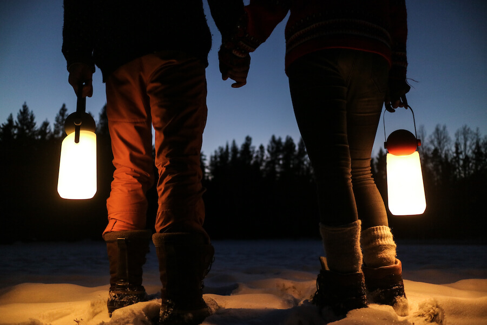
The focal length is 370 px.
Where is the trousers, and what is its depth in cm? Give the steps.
Location: (173, 147)
Edge pixels: (156, 230), (159, 53)
Size in the image = sqrt((159 - 156)**2 + (230 - 53)**2) = 177 px
Actual size ~ 65.6 cm
Depth = focal length * actual size / size in the image = 370 * 65.6 / 177 = 137.1 cm
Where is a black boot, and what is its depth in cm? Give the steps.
Location: (126, 267)
Edge pixels: (123, 306), (129, 231)
Size in the image = sqrt((129 - 123)**2 + (306 - 231)**2) = 75 px
Actual size ~ 29.1 cm
Depth = focal length * actual size / size in the image = 370 * 29.1 / 75 = 143.6 cm
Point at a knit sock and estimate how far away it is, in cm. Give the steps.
Location: (342, 247)
Edge pixels: (338, 227), (348, 272)
Size in the image = sqrt((348 - 338)**2 + (272 - 227)**2) = 46 px
Actual size ~ 16.0 cm
Depth = focal length * actual size / size in the image = 370 * 16.0 / 46 = 128.7 cm
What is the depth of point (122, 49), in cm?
139.0
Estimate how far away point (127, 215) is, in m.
1.45
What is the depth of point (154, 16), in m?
1.35
